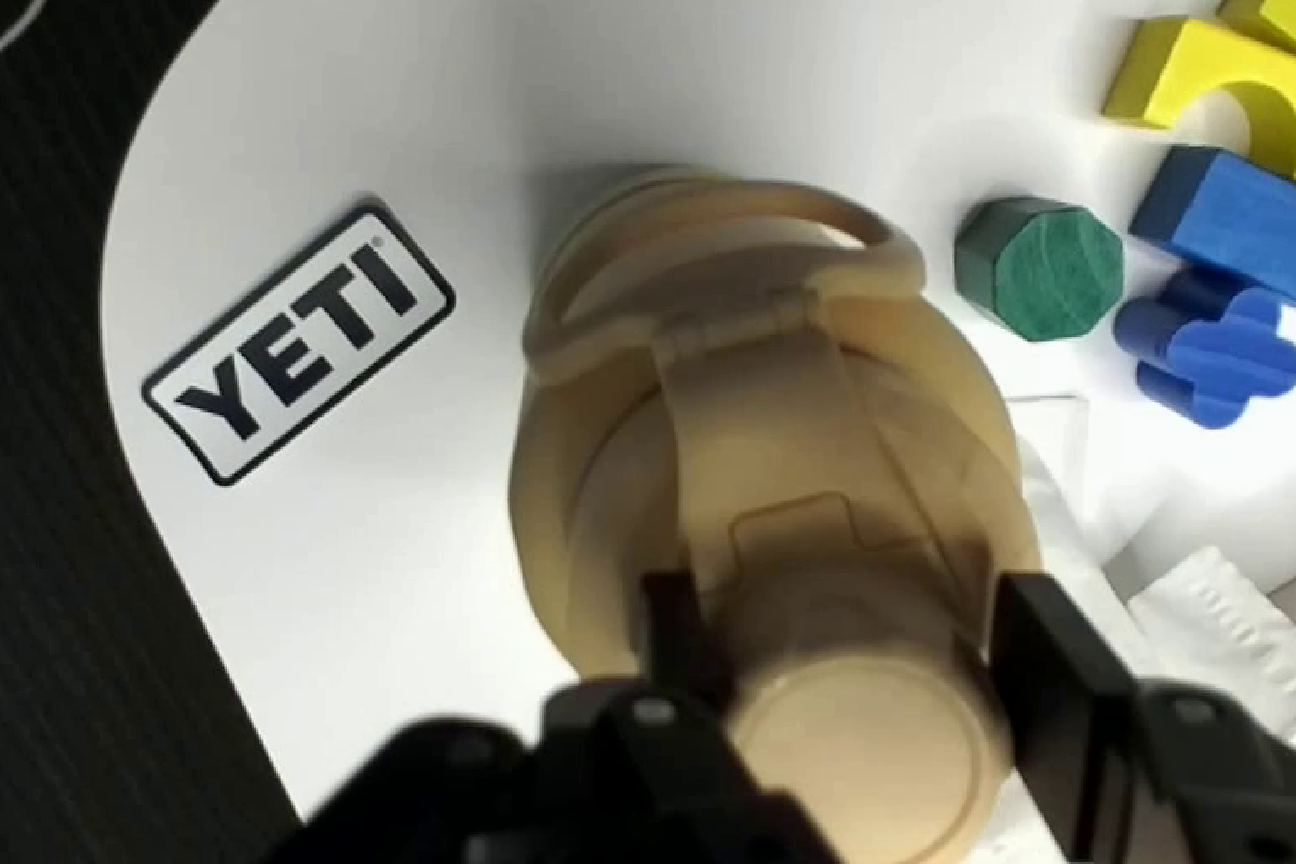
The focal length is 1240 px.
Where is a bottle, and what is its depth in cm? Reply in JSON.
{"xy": [583, 493], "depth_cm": 20.6}
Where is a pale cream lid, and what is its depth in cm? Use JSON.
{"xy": [868, 768], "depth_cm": 15.7}
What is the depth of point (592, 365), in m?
0.21
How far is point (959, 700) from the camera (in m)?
0.15
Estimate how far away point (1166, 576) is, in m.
0.41
